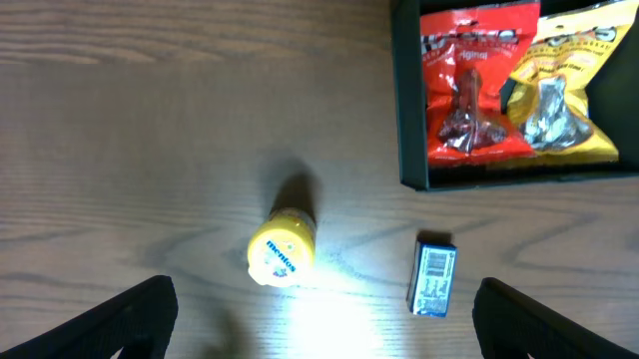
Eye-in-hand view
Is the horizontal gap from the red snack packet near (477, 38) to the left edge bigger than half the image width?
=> yes
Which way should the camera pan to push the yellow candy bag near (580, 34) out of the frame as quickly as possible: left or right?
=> left
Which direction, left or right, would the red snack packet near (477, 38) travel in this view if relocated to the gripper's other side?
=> left
